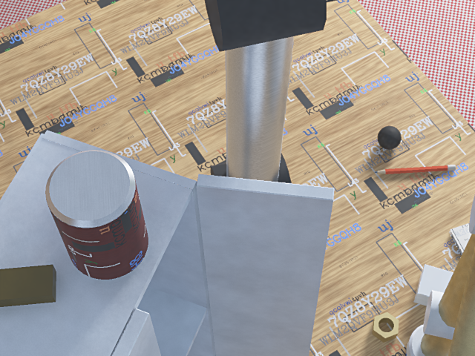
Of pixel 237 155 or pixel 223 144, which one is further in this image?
pixel 223 144

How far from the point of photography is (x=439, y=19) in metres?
2.77

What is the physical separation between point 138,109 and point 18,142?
0.23 m

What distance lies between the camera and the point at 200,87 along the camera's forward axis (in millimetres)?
1645

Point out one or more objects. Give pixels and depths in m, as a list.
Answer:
- can (98, 213): 0.693 m
- ball (389, 137): 1.532 m

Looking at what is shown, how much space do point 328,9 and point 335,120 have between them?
0.892 ft

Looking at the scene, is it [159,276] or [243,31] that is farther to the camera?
[159,276]

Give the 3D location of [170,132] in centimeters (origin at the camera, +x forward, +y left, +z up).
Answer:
(159.3, 12.4, 8.4)

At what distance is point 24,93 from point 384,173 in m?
0.69

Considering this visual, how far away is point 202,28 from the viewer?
1.72 m

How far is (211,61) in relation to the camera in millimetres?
1676

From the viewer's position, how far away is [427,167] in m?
1.53

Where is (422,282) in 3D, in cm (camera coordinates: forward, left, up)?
(138.9, -29.7, -16.9)

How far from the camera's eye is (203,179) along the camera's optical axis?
836 millimetres

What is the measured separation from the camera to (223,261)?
38.26 inches

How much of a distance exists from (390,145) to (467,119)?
111.3 centimetres

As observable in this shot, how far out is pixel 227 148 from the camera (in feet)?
3.97

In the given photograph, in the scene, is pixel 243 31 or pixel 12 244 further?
pixel 243 31
